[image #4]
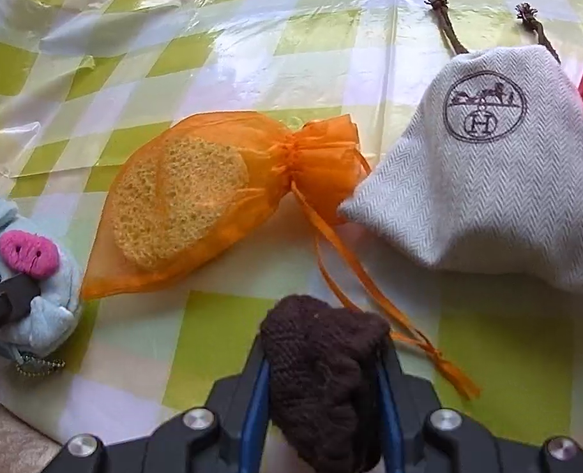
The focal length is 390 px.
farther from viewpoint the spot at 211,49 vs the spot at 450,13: spot at 211,49
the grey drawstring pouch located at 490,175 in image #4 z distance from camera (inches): 4.7
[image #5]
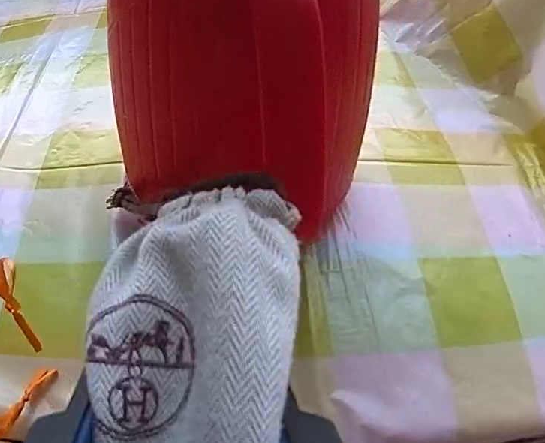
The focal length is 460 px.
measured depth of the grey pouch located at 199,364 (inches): 3.7
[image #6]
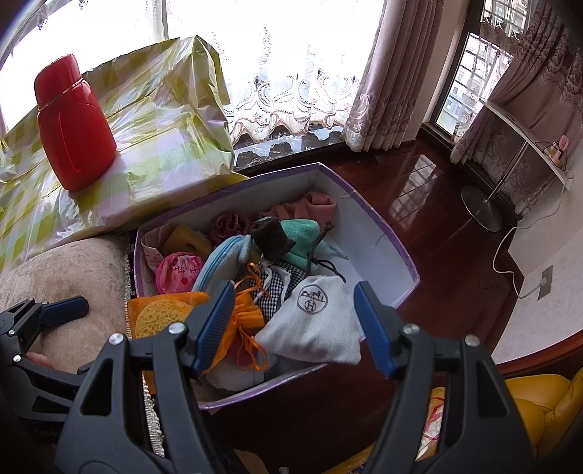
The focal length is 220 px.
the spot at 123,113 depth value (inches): 15.6
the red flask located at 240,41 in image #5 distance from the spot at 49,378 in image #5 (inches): 6.5
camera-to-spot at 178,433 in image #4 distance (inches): 2.9
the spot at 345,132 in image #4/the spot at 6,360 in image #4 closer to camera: spot at 345,132 in image #4
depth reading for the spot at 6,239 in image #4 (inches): 6.4
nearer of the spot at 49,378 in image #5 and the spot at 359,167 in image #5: spot at 49,378 in image #5
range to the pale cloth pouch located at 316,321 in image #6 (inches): 7.9
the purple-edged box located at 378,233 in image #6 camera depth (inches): 12.0
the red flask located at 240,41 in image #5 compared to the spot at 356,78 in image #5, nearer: red flask located at 240,41 in image #5
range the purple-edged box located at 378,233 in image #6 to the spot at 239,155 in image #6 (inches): 37.9
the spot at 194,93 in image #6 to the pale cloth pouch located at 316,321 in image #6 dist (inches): 16.1
